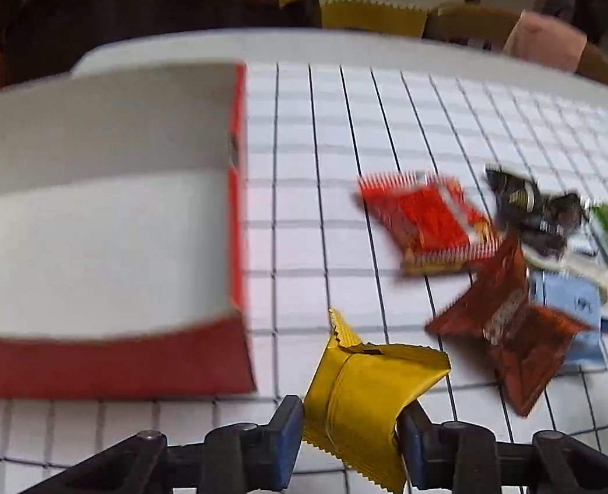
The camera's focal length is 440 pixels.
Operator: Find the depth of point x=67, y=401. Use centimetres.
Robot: 24.4 centimetres.
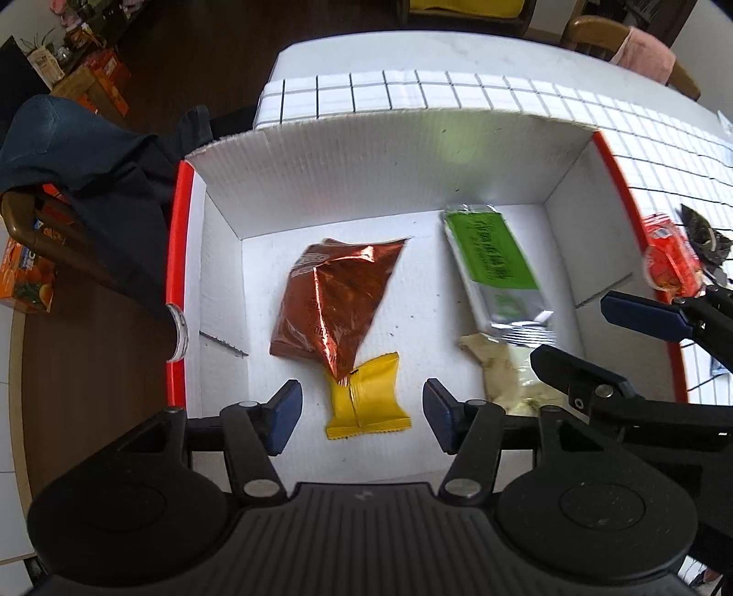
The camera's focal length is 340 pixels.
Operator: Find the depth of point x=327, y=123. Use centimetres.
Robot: 17.5 centimetres.
